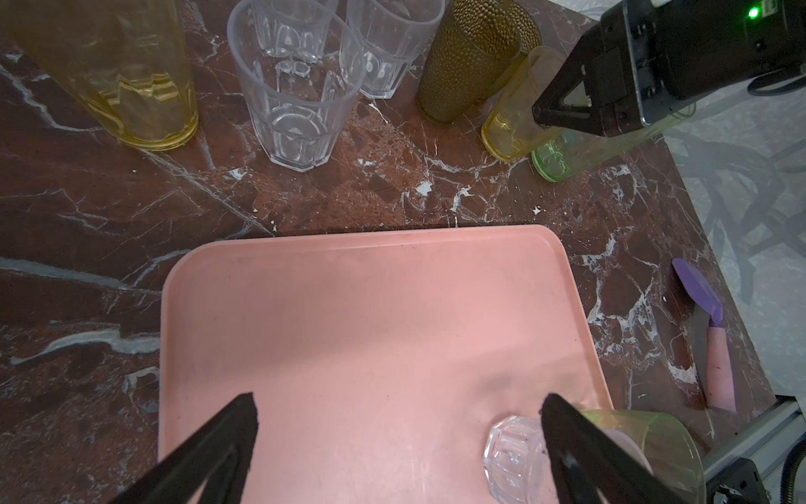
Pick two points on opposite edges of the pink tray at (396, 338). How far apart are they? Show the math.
True size ≈ 38.8 cm
Opposite edges: (160, 379), (597, 360)
Apparent size = sqrt((597 - 160)^2 + (379 - 360)^2) = 437 px
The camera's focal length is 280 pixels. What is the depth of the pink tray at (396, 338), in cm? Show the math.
Distance = focal length * true size / apparent size = 280 * 38.8 / 437 = 24.9 cm
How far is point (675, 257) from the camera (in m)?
0.448
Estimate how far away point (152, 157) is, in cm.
21.4
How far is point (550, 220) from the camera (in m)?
0.363
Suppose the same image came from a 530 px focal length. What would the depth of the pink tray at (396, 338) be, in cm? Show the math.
Distance = focal length * true size / apparent size = 530 * 38.8 / 437 = 47.1 cm
